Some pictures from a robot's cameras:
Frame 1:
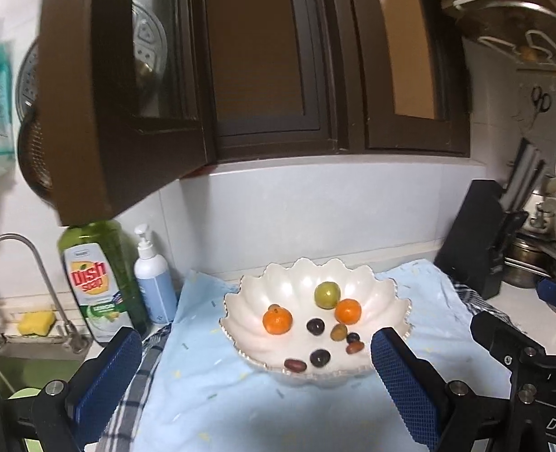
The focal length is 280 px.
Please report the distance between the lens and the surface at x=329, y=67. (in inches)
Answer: 22 inches
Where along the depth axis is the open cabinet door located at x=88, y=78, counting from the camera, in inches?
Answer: 5 inches
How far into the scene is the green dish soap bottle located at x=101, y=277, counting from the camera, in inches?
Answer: 14 inches
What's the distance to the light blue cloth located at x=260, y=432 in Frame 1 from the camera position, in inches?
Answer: 10 inches
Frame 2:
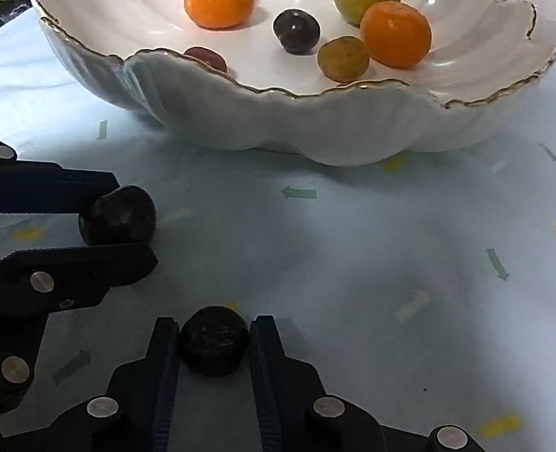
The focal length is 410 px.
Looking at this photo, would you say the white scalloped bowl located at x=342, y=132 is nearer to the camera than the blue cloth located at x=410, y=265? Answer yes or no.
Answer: Yes
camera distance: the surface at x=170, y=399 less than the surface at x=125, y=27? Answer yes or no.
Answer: Yes
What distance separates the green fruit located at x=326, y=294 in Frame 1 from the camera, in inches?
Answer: 18 inches
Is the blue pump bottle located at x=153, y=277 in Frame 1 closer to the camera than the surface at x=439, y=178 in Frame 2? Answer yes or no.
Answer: No
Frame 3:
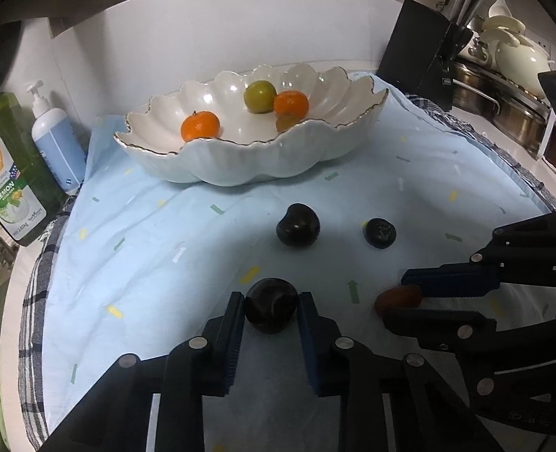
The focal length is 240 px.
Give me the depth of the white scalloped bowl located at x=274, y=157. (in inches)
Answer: 6 inches
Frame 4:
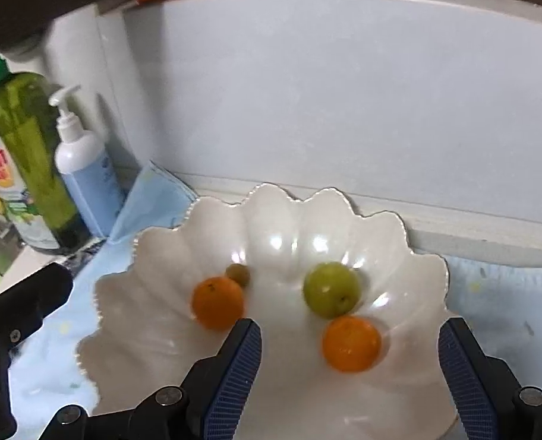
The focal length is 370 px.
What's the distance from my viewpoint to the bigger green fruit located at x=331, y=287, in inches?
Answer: 11 inches
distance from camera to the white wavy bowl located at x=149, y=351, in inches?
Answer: 11 inches
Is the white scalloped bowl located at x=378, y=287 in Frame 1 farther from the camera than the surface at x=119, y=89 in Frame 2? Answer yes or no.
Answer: Yes
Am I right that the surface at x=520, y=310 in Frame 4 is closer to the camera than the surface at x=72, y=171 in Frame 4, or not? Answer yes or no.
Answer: Yes
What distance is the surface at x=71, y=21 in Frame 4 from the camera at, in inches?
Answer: 12 inches
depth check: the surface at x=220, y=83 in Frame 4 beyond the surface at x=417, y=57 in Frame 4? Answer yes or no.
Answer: Yes
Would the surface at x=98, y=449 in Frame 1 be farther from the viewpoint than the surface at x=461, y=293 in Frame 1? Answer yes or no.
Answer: No
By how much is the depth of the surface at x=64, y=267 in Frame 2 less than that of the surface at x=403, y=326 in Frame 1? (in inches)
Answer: 9 inches
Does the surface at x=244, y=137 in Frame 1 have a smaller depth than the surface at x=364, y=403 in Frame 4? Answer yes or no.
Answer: No
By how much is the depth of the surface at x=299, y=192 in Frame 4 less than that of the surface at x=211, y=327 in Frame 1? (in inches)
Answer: 3 inches
